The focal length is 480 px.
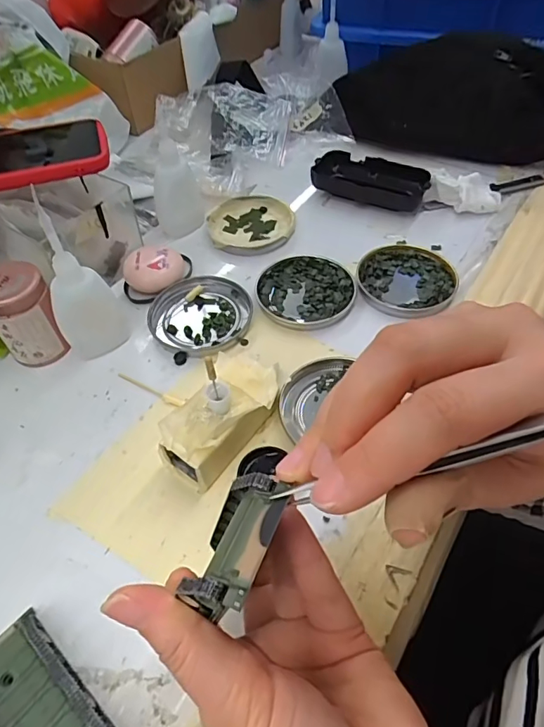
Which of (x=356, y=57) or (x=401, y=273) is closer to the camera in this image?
(x=401, y=273)

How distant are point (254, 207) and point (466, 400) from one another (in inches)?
14.99

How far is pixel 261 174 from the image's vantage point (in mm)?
501

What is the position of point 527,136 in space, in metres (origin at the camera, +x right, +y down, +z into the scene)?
(0.268, -0.237, 0.500)

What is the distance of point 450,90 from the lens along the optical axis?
0.45m

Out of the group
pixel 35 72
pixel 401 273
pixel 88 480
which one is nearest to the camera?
pixel 88 480

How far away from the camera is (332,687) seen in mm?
179

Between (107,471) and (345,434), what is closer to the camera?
(345,434)

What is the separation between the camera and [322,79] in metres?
0.55

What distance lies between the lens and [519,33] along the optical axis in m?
0.51

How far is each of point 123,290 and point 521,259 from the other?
0.33 meters

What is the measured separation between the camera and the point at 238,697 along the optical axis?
0.15 meters

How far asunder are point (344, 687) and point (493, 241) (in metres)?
0.38

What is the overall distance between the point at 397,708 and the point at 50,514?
213 millimetres

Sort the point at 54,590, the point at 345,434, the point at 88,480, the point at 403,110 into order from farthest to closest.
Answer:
1. the point at 403,110
2. the point at 88,480
3. the point at 54,590
4. the point at 345,434

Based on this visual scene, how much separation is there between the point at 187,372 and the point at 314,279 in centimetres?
13.4

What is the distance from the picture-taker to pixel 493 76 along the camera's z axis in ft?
1.47

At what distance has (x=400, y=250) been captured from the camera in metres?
0.41

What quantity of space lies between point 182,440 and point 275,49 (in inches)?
27.55

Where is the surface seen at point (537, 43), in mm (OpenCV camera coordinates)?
(288, -346, 516)

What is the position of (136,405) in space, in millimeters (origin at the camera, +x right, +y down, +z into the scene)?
(-94, 29, 332)

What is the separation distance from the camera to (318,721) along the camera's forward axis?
0.490ft

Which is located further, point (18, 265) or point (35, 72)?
point (35, 72)
